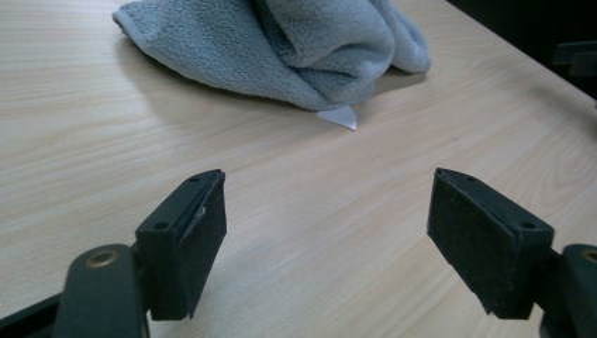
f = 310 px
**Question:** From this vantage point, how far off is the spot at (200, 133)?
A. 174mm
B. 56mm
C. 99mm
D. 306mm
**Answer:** A

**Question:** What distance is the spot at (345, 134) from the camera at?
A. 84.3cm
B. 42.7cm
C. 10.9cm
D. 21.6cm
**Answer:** D

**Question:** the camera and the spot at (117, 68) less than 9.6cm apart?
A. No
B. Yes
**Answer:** A

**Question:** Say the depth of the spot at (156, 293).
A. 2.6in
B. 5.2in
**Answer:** A

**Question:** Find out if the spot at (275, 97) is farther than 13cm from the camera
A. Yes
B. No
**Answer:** A

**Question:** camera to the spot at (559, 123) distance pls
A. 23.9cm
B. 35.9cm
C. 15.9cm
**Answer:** B

